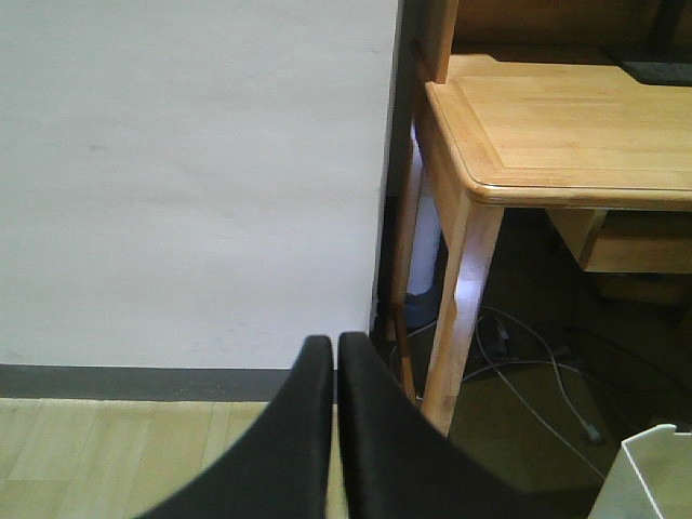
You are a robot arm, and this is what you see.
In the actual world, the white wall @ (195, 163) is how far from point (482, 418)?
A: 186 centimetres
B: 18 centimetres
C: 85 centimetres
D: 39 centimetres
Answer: C: 85 centimetres
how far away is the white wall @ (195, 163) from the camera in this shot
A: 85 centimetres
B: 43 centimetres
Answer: A: 85 centimetres
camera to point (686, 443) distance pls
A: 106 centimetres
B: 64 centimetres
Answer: B: 64 centimetres
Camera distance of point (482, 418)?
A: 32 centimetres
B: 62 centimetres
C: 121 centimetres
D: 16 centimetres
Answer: C: 121 centimetres
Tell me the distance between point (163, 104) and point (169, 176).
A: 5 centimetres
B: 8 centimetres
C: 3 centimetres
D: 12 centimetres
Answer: D: 12 centimetres
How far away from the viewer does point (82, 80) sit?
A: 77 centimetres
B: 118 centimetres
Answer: A: 77 centimetres
